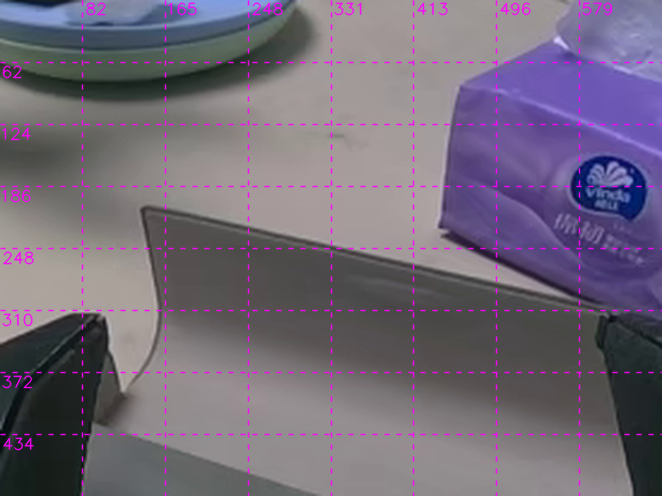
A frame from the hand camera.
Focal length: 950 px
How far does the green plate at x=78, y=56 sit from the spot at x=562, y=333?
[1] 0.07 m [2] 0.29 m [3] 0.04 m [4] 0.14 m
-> 2
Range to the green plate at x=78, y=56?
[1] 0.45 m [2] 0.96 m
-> 1
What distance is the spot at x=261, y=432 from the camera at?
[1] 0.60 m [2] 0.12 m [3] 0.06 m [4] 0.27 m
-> 4
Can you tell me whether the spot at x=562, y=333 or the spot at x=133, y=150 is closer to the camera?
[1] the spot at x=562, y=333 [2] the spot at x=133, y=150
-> 1
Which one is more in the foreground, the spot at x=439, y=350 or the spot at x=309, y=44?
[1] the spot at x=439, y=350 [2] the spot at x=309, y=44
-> 1
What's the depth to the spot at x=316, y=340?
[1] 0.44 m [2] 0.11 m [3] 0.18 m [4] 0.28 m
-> 4
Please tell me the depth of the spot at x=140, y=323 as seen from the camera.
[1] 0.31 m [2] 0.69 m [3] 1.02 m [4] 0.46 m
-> 1
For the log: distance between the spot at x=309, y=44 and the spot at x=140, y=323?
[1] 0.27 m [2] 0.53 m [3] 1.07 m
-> 1
